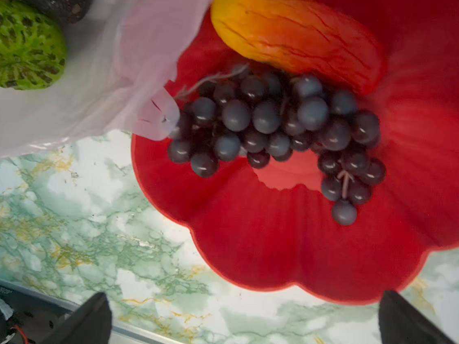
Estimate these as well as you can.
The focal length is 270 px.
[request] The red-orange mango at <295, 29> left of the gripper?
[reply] No
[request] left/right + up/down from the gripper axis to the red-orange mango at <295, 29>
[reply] Right by 34 mm, up by 75 mm.
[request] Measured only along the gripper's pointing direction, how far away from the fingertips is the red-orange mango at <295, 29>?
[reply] 117 mm.
